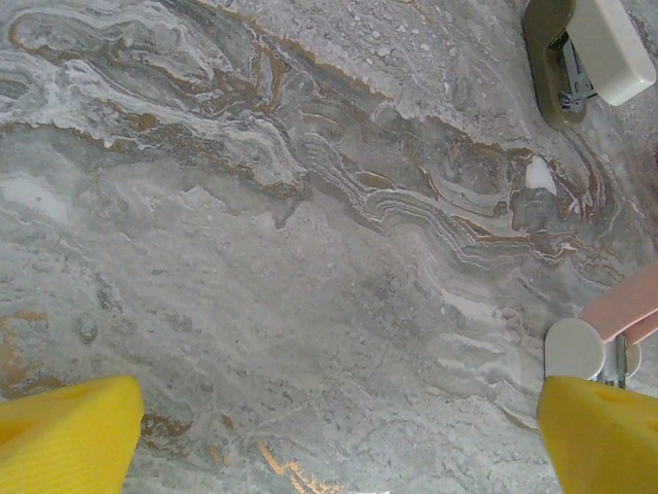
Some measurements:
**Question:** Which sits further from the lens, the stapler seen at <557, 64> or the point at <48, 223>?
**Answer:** The stapler seen at <557, 64> is further.

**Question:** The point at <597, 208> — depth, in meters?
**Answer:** Its depth is about 0.211 m.

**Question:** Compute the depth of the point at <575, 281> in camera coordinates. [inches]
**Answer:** Looks like 7.7 in.

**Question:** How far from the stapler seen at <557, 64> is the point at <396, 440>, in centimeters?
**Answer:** roughly 19.0 cm

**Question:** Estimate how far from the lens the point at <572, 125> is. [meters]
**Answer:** I'd estimate 0.200 m.

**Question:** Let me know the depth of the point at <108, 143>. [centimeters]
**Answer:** Roughly 11.6 cm from the viewpoint.

